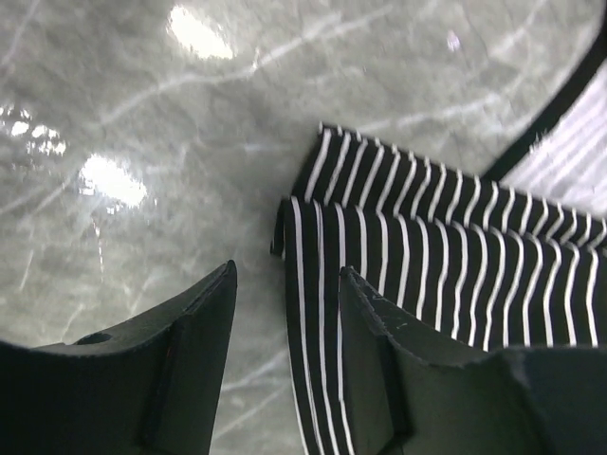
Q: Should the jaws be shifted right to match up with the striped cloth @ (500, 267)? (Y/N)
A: Y.
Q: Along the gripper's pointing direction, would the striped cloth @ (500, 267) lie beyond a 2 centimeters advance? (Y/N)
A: Y.
